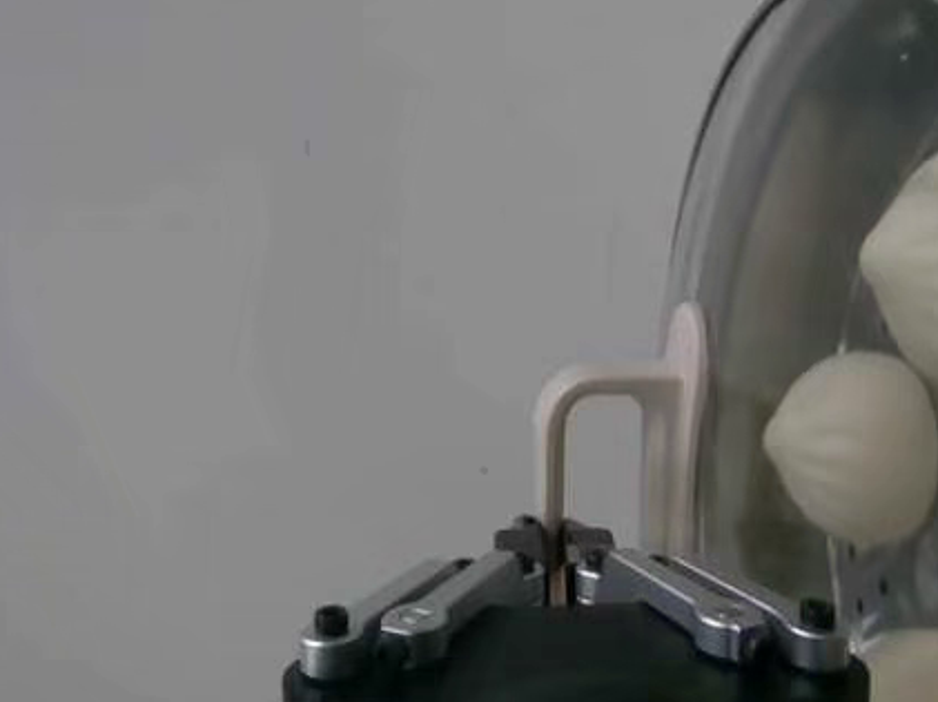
<question>how wide would u say the steamed baozi is
I need it in mm.</question>
<answer>61</answer>
<question>What distance is there between the steamed baozi at [854, 446] and the cover at [905, 304]? I need it in mm.</question>
<answer>68</answer>
<question>For this photo, is the steamed baozi or the cover closer to the camera?</question>
<answer>cover</answer>
